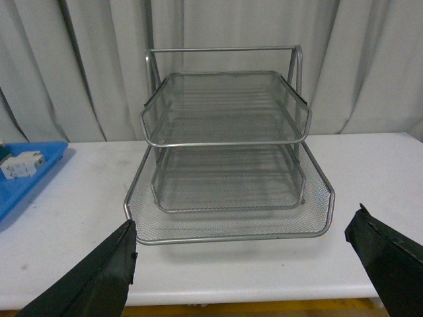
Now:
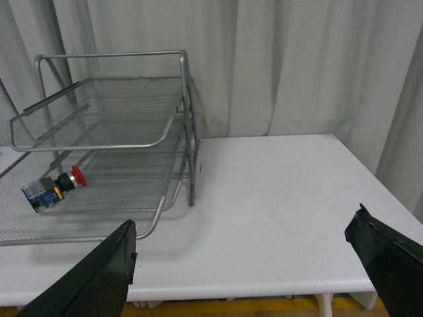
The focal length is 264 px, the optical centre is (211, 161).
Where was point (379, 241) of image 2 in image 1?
on the gripper
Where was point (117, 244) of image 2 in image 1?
on the gripper
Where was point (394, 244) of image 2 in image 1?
on the gripper
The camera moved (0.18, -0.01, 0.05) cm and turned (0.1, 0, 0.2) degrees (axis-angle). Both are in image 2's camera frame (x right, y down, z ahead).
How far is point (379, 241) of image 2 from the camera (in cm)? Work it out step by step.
Match in image 1: it moves with the camera, so can't triangulate
Depth ≈ 8.3 cm
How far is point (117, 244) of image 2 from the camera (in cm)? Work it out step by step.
Match in image 1: it moves with the camera, so can't triangulate
Depth ≈ 8.3 cm
